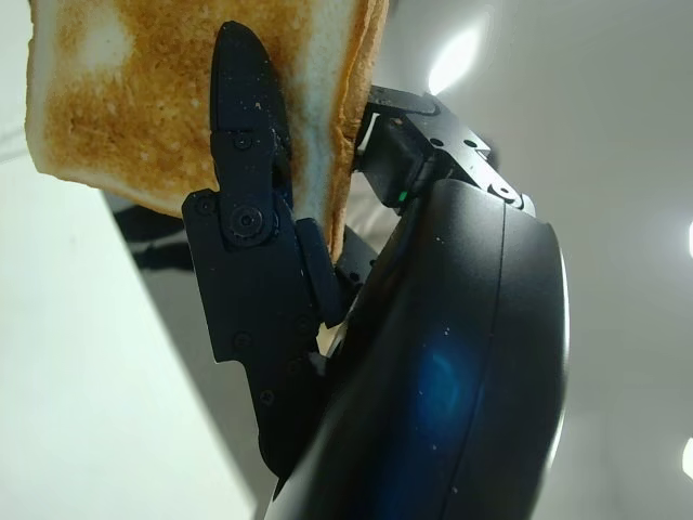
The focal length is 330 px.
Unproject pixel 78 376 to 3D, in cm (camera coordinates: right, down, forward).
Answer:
(-28.0, 13.3, 35.1)

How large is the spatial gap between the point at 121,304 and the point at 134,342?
0.181 ft

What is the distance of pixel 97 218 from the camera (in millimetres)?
425

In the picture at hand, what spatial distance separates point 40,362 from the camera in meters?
0.313

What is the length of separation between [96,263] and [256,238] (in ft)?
1.427

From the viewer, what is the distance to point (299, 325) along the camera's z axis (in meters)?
0.074

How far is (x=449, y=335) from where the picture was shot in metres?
0.057

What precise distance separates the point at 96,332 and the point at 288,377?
16.70 inches

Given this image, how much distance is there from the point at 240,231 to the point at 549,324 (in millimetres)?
67

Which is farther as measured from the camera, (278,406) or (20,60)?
(20,60)

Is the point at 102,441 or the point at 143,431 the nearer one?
the point at 102,441

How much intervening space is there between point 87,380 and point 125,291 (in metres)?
0.122

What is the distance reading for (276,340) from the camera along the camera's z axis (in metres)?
0.073

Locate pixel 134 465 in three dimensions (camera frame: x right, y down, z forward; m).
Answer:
(-0.244, 0.257, 0.392)

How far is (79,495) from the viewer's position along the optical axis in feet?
1.019

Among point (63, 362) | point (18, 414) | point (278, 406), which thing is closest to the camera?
point (278, 406)

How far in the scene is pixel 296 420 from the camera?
7.1cm

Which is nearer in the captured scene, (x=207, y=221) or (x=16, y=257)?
(x=207, y=221)

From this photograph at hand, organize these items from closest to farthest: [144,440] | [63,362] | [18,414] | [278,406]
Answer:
[278,406]
[18,414]
[63,362]
[144,440]

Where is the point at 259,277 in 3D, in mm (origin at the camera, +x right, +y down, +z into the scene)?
(-17, 5, 75)

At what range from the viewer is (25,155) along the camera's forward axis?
350 mm

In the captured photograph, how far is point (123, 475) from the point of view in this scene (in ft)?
1.220

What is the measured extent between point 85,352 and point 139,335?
0.280 ft
